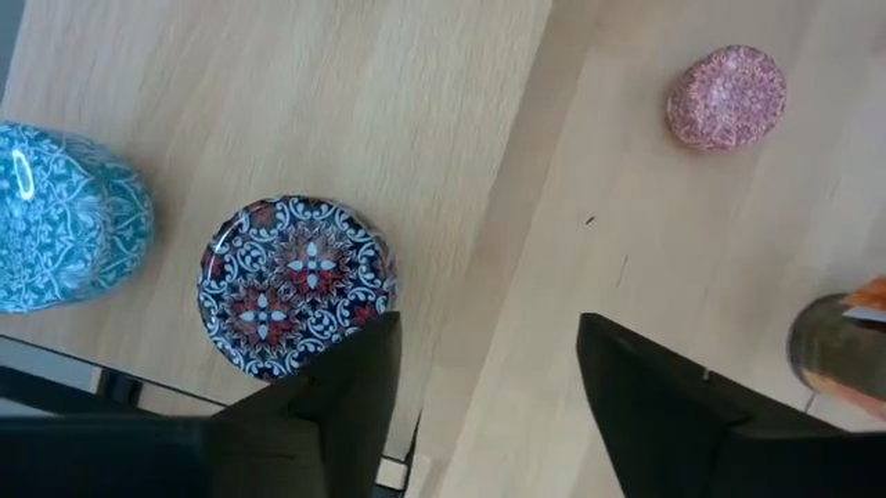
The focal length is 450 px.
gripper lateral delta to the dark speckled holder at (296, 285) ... left: 5.7 centimeters
